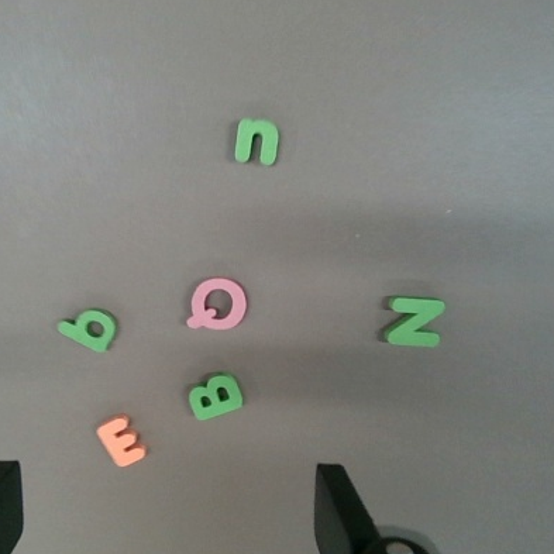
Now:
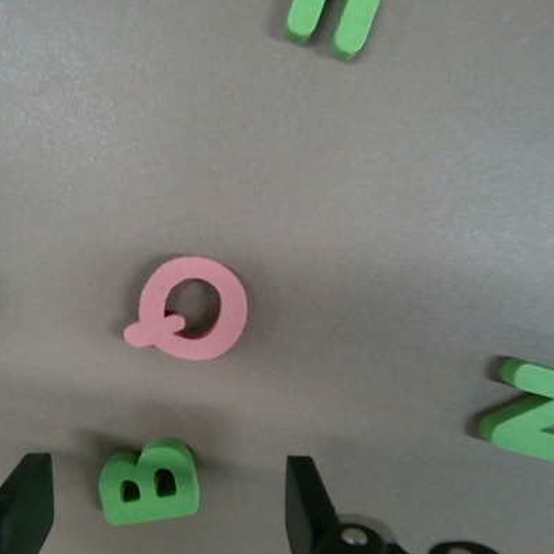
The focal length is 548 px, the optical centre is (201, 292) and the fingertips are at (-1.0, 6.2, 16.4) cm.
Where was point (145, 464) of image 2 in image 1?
[211, 386]
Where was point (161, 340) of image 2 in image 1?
[206, 322]
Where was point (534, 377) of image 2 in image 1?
[404, 304]
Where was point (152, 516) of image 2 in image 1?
[220, 412]
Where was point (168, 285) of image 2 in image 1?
[203, 295]
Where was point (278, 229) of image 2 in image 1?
[254, 255]
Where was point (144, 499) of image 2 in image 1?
[213, 404]
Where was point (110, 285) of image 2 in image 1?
[175, 300]
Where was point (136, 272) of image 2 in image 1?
[186, 291]
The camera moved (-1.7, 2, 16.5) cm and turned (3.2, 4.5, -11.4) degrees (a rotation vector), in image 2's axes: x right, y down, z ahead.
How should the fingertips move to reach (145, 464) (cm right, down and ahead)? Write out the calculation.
In image 1: (211, 386)
Lens distortion: small
Without the rotation = (211, 386) rotated by (-3.2, -4.5, 11.4) degrees = (146, 414)
Parallax in y = 414 - 464 = -50 px
Pixels from centre = 414 - 292 = 122 px
Depth = (focal length · move down - pixels from centre · move ahead) / parallax = (548 · 2 - 122 · 16.5) / (-50) = (1096 - 2013) / (-50) = -917 / (-50) = 18.3 cm
Right of the camera = (x - centre x) · depth / focal length = (145 - 201) · 18.3 / 548 = -1.9 cm
Down from the camera = (y - centre y) · depth / focal length = (464 - 292) · 18.3 / 548 = 5.7 cm
Offset = (right, down, depth) - fingertips = (-1.9, 5.7, 18.3) - (-1.0, 6.2, 16.4) = (-0.9, -0.5, 1.9) cm
Between the fingers? no
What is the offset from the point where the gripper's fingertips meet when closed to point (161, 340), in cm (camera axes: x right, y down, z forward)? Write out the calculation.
In image 1: (206, 322)
Lens distortion: small
Without the rotation = (206, 322) rotated by (-3.2, -4.5, 11.4) degrees = (154, 349)
Parallax in y = 349 - 340 = 9 px, too small to triangulate
Estimated depth ≈ 16.9 cm
Right of the camera = (x - centre x) · depth / focal length = (161 - 201) · 16.9 / 548 = -1.2 cm
Down from the camera = (y - centre y) · depth / focal length = (340 - 292) · 16.9 / 548 = 1.5 cm
Offset = (right, down, depth) - fingertips = (-1.2, 1.5, 16.9) - (-1.0, 6.2, 16.4) = (-0.2, -4.7, 0.5) cm
Between the fingers? no
